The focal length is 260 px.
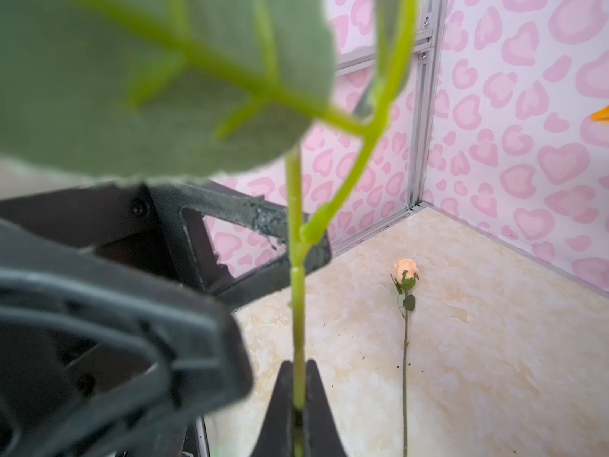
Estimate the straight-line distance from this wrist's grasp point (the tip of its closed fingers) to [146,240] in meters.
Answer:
0.080

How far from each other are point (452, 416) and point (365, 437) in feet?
0.424

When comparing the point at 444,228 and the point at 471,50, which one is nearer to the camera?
the point at 471,50

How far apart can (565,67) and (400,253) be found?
41.6 centimetres

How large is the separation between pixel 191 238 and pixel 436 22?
0.696 meters

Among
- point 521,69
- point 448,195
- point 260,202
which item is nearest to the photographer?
point 260,202

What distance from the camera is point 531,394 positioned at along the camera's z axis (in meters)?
0.382

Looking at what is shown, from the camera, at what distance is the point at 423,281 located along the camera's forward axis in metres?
0.562

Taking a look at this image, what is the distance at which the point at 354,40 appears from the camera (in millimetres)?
527

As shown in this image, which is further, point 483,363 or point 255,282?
point 483,363

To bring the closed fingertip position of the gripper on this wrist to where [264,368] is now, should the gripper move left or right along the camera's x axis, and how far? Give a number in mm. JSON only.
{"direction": "left", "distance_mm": 71}

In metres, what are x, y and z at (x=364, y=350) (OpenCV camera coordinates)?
(0.108, 0.208, 0.466)

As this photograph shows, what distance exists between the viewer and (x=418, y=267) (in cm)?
59.3

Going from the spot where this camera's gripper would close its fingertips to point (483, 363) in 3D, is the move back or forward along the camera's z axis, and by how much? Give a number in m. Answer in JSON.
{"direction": "forward", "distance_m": 0.328}

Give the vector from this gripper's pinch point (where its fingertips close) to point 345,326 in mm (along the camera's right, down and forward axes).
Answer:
(84, 131, 415)

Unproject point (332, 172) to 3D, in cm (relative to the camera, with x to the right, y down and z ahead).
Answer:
(7.1, -13.1, 65.0)

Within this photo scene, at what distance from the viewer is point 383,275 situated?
594 millimetres

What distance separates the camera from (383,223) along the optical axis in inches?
30.67

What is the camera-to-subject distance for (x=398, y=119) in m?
0.672

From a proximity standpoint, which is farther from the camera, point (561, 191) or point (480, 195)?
point (480, 195)

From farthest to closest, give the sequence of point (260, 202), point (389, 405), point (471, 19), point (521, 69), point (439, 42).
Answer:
1. point (439, 42)
2. point (471, 19)
3. point (521, 69)
4. point (389, 405)
5. point (260, 202)

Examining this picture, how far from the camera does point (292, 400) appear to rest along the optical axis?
2.94 inches

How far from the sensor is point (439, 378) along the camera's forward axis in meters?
0.415

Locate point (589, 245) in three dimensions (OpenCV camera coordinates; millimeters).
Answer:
(534, 29, 497)

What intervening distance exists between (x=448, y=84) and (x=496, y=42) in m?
0.112

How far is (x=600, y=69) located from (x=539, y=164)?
15.5cm

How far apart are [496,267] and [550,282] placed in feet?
0.284
